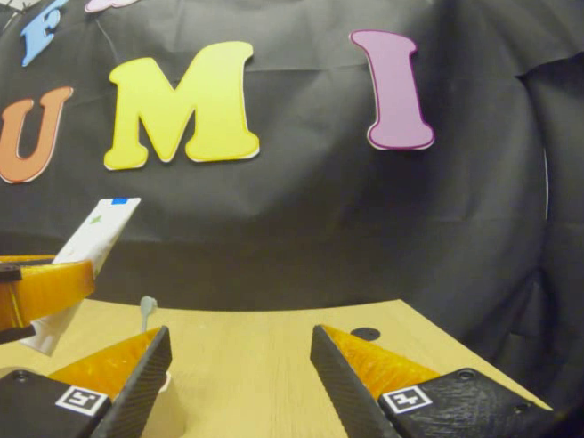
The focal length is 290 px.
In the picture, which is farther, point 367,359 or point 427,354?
point 427,354

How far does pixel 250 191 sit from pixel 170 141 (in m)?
0.211

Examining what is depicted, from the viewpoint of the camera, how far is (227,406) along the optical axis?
0.275 meters

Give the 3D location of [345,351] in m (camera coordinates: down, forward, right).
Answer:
(0.071, 0.120, 0.028)

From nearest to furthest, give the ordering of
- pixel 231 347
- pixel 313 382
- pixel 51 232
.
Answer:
pixel 313 382 → pixel 231 347 → pixel 51 232

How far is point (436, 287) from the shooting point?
58.2 centimetres

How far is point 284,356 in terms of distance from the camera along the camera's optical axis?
40.4cm

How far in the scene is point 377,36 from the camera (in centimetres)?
47.2

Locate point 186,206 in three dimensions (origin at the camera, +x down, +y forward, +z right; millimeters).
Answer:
(-26, 538, -209)

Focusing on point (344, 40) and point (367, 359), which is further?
point (344, 40)

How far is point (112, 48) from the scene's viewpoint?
507 millimetres

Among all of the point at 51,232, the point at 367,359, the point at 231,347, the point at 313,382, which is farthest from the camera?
the point at 51,232

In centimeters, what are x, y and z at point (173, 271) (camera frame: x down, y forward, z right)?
(13.0, 55.4, -24.7)

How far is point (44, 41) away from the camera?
46.6 centimetres

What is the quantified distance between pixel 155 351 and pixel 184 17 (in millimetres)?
800

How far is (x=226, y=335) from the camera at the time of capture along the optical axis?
46.4 cm

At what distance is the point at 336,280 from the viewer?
58.1cm

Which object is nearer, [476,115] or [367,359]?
[367,359]

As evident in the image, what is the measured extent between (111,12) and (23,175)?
23.85 inches

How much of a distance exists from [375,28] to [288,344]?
775 millimetres

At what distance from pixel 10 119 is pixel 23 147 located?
0.520 ft

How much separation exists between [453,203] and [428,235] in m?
0.097

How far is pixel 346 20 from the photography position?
517 millimetres
